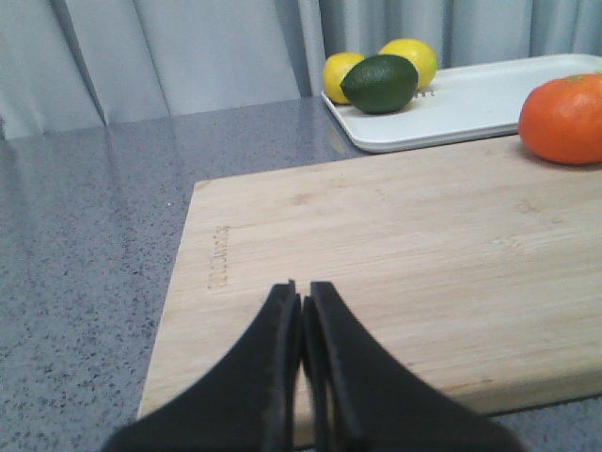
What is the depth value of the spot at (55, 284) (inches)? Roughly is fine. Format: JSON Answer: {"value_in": 11}
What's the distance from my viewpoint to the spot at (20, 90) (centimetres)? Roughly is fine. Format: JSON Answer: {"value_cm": 62}
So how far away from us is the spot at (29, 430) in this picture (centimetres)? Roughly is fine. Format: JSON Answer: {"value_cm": 19}
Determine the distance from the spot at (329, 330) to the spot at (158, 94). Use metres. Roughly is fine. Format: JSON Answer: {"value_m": 0.63}
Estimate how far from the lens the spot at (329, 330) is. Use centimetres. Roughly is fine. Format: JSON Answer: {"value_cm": 9}
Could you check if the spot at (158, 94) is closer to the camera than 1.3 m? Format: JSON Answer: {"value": true}
